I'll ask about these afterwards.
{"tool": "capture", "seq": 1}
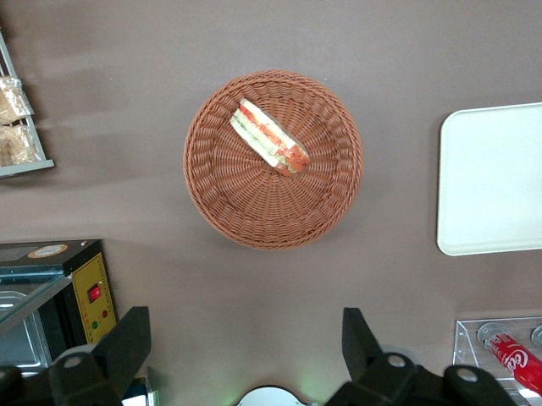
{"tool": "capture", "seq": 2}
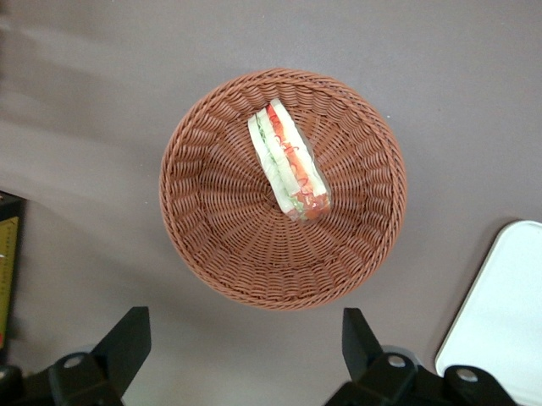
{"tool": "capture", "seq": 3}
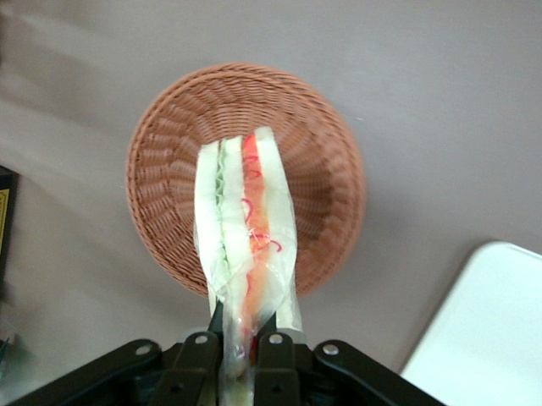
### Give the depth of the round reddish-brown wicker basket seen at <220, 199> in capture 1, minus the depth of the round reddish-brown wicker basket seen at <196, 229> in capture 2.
0.16 m

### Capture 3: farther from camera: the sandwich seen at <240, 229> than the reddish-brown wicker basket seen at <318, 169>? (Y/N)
N

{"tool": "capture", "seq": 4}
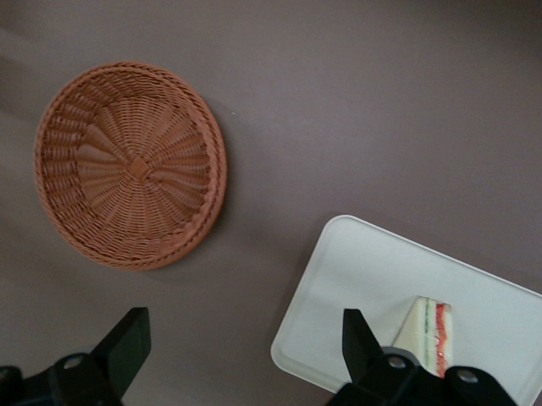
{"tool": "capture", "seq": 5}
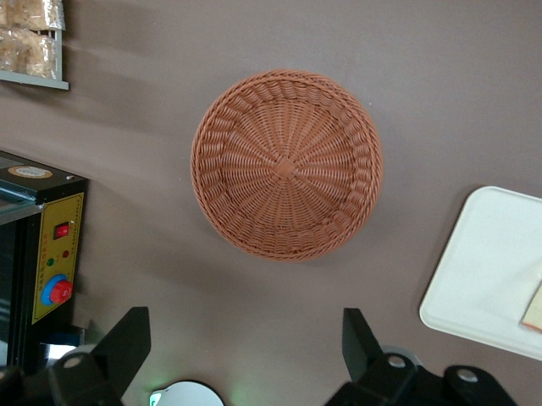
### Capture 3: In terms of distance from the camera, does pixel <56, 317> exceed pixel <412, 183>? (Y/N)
Y

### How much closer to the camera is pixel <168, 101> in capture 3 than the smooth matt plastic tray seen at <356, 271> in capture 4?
0.11 m

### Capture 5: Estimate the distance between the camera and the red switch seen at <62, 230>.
0.57 m

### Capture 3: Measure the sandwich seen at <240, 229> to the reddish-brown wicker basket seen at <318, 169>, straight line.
0.26 m

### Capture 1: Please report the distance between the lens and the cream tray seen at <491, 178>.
0.58 m

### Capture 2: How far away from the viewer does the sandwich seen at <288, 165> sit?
0.32 m

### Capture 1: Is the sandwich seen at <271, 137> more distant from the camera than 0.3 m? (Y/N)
Y

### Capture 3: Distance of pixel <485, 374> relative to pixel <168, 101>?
0.54 m

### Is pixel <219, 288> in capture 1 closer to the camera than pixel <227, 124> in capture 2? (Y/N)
N

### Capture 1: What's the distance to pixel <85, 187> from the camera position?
0.61 m

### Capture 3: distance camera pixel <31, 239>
0.53 m

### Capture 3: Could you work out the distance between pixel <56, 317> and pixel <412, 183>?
0.61 m

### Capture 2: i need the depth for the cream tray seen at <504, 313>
0.46 m

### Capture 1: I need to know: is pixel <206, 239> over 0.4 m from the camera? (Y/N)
Y

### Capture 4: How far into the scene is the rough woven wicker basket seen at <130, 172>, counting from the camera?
0.50 m

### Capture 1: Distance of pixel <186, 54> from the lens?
0.55 m

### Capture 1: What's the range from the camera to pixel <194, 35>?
0.54 m

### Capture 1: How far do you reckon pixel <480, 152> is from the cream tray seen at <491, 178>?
0.05 m

